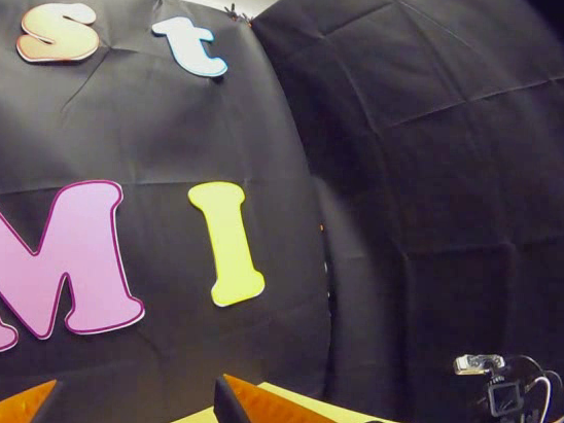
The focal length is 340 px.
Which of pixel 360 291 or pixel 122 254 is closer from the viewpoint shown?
pixel 122 254

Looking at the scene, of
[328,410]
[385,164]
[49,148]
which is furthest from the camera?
[385,164]

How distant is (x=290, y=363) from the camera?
0.91 meters

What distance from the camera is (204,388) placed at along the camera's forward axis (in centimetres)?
68.6

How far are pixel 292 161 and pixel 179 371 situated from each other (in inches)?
29.93

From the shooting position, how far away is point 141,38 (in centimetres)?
75.9

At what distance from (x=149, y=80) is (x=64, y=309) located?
2.155ft

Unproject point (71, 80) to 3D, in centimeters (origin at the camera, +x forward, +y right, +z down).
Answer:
(58.6, -43.5, -36.1)

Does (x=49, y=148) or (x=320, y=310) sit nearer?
(x=49, y=148)

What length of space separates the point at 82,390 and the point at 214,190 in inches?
23.87

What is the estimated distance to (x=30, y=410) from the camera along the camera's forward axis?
0.238 ft

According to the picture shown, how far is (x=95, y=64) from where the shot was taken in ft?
2.09

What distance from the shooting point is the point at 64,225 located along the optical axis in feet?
1.69

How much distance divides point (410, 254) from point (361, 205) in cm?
23.4

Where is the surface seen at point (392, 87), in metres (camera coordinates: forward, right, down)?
(0.994, 0.410, -0.447)

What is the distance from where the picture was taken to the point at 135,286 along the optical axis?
1.977 ft

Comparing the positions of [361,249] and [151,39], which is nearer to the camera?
[151,39]

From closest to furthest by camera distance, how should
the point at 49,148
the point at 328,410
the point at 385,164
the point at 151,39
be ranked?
the point at 49,148 → the point at 328,410 → the point at 151,39 → the point at 385,164

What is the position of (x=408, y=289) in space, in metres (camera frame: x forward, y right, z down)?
(0.956, 0.413, 0.246)

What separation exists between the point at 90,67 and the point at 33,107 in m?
0.20

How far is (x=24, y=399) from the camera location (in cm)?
7.8

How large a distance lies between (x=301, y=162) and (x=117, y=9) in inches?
30.79

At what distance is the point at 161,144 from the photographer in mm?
721
